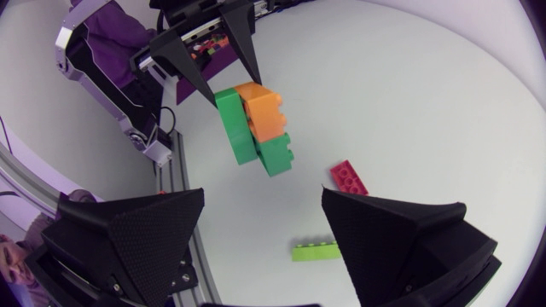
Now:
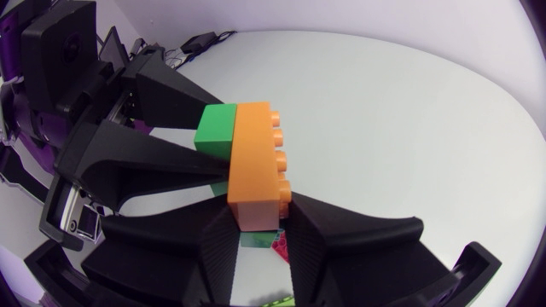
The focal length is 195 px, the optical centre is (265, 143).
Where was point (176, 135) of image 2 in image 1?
hidden
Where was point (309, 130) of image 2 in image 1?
[392, 90]
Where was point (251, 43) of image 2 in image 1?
[342, 7]
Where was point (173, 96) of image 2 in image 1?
moved
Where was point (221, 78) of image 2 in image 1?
[310, 30]
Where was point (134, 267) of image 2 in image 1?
on the gripper
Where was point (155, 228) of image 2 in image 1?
on the gripper
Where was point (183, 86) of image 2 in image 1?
moved
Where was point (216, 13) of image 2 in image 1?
out of view
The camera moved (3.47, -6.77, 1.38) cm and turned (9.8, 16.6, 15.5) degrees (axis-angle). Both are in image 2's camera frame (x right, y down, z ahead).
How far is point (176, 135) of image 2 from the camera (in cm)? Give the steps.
Same point in image 1: hidden, so can't triangulate
Depth by eye ≈ 53.9 cm
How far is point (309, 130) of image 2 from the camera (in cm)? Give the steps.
Same point in image 1: (392, 90)
Lens distortion: too large to triangulate
Depth by eye ≈ 37.2 cm
